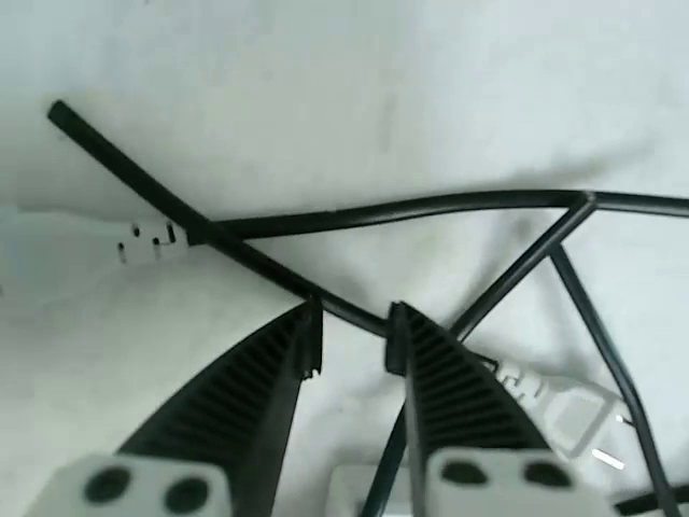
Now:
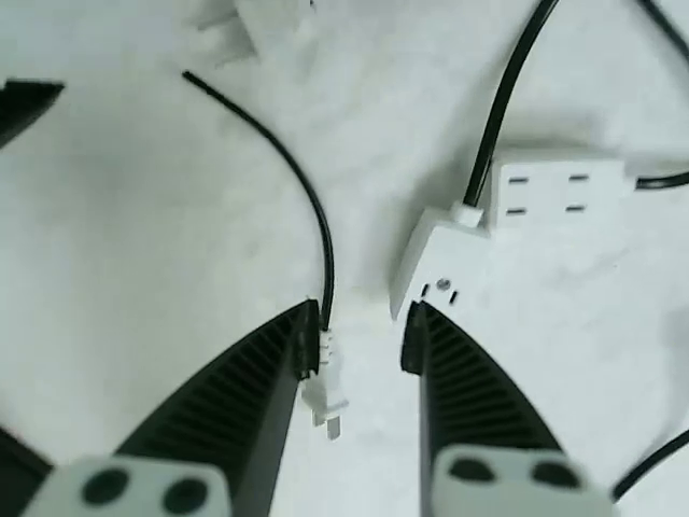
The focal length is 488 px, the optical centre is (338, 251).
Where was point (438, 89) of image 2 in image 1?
hidden
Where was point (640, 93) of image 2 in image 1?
hidden
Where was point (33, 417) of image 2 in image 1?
out of view
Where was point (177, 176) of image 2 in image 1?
out of view
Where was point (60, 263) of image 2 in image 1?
out of view
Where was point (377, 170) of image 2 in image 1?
hidden
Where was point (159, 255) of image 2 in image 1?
out of view
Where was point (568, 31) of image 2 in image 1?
hidden
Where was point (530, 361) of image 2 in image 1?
out of view
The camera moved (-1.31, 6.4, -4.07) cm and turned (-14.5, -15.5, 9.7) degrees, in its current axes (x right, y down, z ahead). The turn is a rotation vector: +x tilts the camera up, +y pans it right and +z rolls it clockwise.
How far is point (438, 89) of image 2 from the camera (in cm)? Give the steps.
Match in image 1: hidden, so can't triangulate
Estimated depth ≈ 18.4 cm
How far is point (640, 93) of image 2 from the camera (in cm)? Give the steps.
Match in image 1: hidden, so can't triangulate
Estimated depth ≈ 18.4 cm
